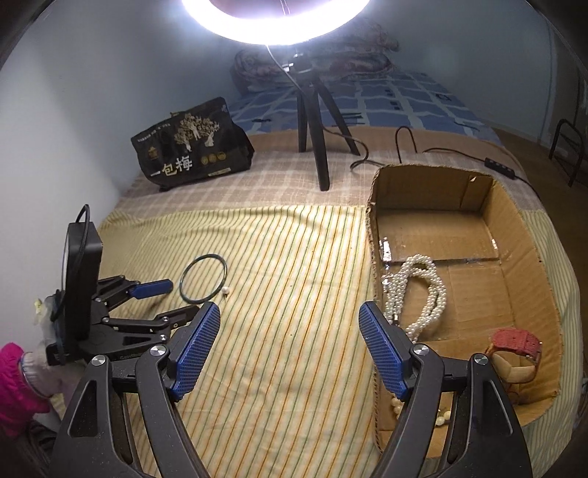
depth of point (213, 361)
(in millimetres) A rough figure will do. Number only.
194
For this photo, is point (163, 185) or the black tripod @ (318, 120) closer to the camera?
black tripod @ (318, 120)
From where the camera is, is point (353, 185) the more distant one compared to point (411, 233)? (Y/N)
Y.
Estimate depth: point (195, 174). (in millimetres) A rough figure will do. Number only.
404
Check whether the distance from the camera to point (249, 245) is below 150 mm. (Y/N)
N.
how far away is point (417, 341) from the camera in this shot
(in millimetres) A rough figure will do. Number only.
159
Let me check the distance from point (195, 174) to the black tripod @ (318, 120). (in millimetres) A rough figure will do. Number only.
260
